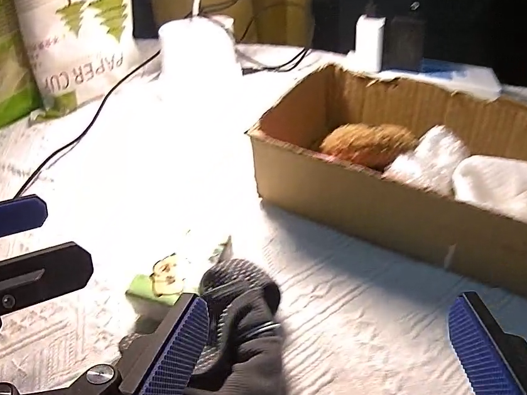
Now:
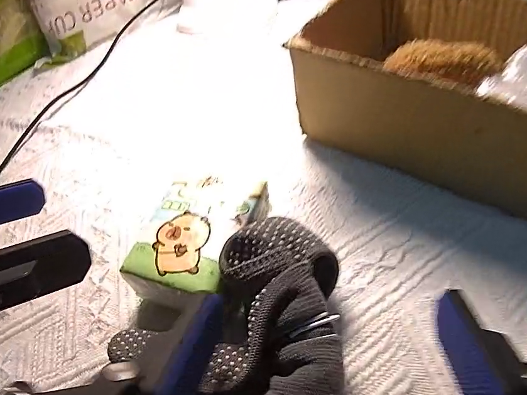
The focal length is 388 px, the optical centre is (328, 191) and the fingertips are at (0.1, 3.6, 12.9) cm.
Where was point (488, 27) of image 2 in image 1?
[411, 109]
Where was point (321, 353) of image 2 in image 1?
[268, 346]
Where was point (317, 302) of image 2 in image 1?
[265, 314]
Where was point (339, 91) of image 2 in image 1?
[284, 170]
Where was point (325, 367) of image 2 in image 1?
[271, 355]
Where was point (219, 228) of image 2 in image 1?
[197, 267]
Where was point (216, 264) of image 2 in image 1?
[196, 289]
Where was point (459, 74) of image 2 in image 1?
[378, 152]
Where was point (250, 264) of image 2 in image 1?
[220, 289]
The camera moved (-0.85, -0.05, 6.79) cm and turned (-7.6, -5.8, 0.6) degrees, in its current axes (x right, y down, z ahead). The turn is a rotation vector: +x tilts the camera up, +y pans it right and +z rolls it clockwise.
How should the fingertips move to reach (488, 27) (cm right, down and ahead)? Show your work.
In image 1: (411, 109)
Lens distortion: too large to triangulate
Depth: about 22.6 cm
Right of the camera: about 10.7 cm
Down from the camera: about -10.9 cm
Offset = (right, down, depth) - fingertips = (10.7, -10.9, 22.6) - (0.1, 3.6, 12.9) = (10.6, -14.5, 9.7) cm
Between the fingers? no
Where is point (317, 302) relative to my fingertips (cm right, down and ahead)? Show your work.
In image 1: (265, 314)
Lens distortion: too large to triangulate
Depth: about 12.7 cm
Right of the camera = (x - centre x) * depth / focal length = (317 - 328) * 12.7 / 388 = -0.4 cm
Down from the camera = (y - centre y) * depth / focal length = (302 - 191) * 12.7 / 388 = 3.6 cm
Offset = (right, down, depth) - fingertips = (-0.4, 3.6, 12.7) - (0.1, 3.6, 12.9) = (-0.5, 0.0, -0.2) cm
Between the fingers? yes
